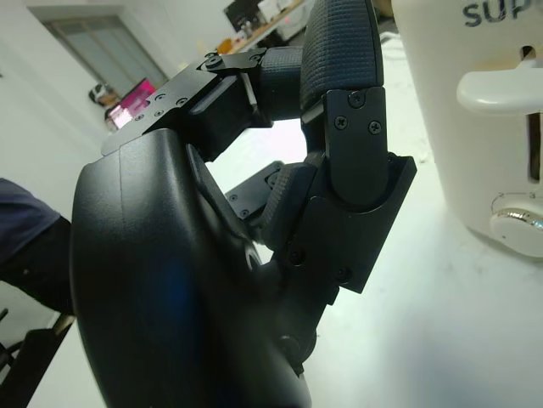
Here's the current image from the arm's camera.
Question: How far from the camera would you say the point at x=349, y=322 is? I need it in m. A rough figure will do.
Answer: 0.19

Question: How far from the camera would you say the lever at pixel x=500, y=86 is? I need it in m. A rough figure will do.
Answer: 0.09

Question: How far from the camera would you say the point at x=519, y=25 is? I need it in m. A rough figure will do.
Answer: 0.08

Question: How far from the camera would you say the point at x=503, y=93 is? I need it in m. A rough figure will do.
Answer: 0.08

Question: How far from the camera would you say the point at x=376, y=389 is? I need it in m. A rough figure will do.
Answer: 0.15

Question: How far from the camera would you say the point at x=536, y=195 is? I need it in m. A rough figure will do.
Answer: 0.12

